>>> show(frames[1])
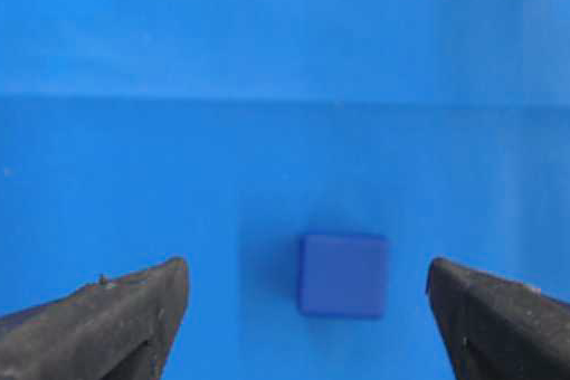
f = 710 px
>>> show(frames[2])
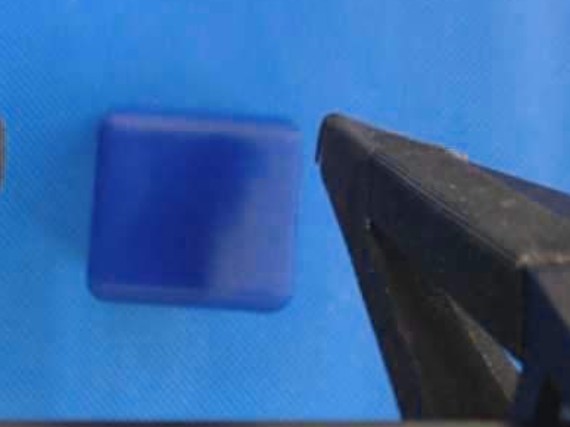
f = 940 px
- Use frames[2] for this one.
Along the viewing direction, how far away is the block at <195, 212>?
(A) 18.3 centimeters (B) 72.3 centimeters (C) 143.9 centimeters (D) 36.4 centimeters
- (A)
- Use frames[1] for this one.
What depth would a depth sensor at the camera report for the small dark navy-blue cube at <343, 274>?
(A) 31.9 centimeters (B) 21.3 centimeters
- (A)
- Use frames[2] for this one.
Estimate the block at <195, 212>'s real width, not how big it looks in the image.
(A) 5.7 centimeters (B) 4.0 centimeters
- (B)
